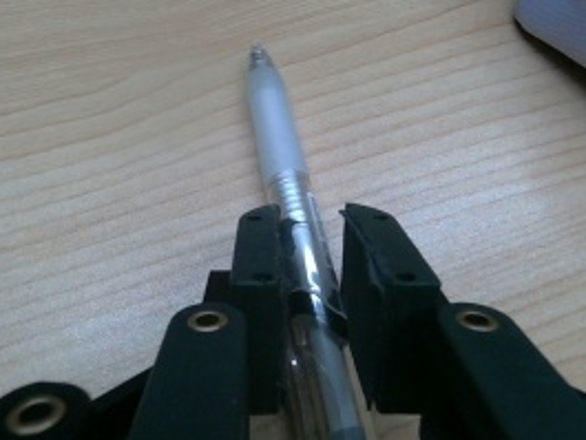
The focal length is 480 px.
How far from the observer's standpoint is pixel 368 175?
132 millimetres

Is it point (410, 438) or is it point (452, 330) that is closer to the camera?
point (452, 330)

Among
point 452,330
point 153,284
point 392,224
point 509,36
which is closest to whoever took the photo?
point 452,330

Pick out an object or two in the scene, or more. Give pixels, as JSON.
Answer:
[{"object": "clear pen", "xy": [284, 162]}]

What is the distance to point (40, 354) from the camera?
0.104 meters

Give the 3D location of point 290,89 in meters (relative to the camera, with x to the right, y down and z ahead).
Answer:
(-0.001, -0.040, 0.149)

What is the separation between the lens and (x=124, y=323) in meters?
0.108

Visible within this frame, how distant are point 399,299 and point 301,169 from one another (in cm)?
4.6

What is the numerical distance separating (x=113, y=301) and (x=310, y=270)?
0.049 m

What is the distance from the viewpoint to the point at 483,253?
0.121m

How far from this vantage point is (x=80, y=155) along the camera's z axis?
0.132 meters

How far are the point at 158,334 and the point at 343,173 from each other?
64 mm

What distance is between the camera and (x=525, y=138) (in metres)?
0.141

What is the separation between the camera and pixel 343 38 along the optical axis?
0.530ft

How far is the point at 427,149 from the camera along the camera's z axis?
13.8cm

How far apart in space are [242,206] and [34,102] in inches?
2.98

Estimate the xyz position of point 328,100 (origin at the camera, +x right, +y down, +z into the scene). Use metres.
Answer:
(0.011, -0.036, 0.146)
